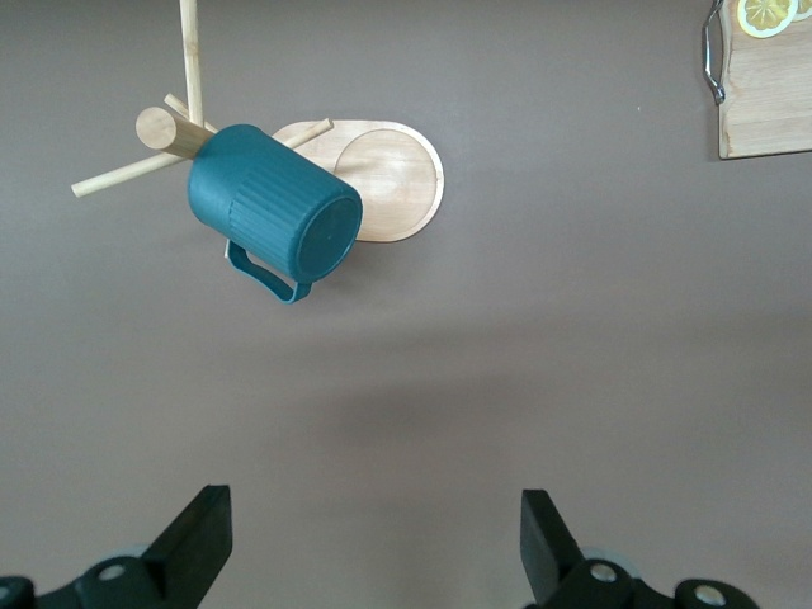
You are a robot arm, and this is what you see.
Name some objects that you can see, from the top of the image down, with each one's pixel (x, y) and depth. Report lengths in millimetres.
1. wooden serving tray: [766, 107]; 537 mm
2. wooden serving tray: [397, 174]; 558 mm
3. wooden mug tree: [397, 174]; 558 mm
4. blue mug: [288, 222]; 327 mm

